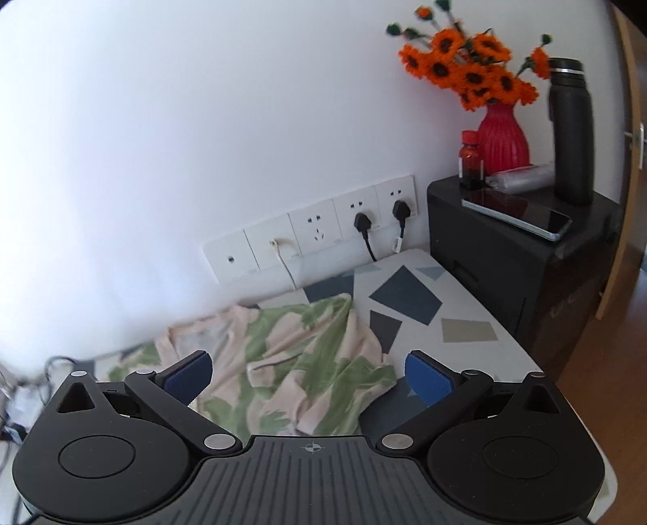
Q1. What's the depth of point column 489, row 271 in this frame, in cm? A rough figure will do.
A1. Close to 46 cm.

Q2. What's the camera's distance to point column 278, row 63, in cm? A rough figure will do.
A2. 43 cm from the camera.

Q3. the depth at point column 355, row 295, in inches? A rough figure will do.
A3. About 22 in.

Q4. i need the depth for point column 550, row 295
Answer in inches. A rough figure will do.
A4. That's 15 in.

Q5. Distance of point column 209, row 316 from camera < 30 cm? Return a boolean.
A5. False

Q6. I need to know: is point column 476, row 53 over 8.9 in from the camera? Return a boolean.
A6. True

